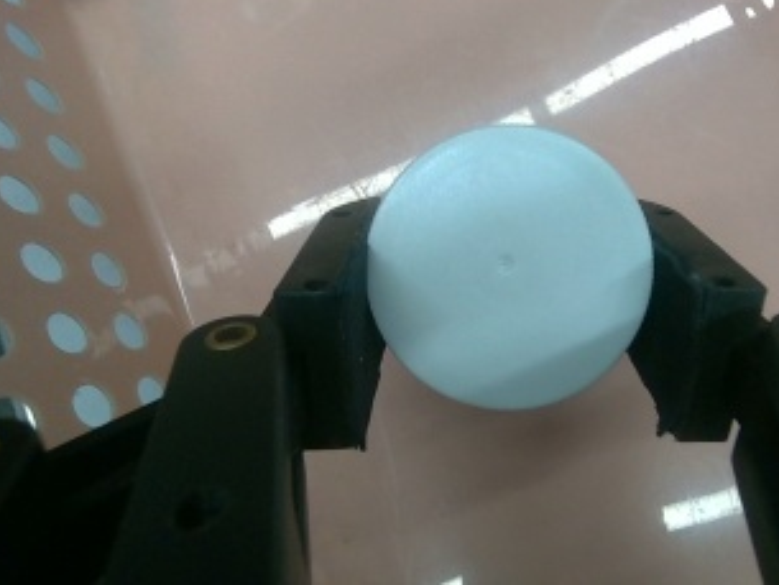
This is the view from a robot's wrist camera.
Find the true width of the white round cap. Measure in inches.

1.5 in

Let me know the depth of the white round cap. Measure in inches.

2.8 in

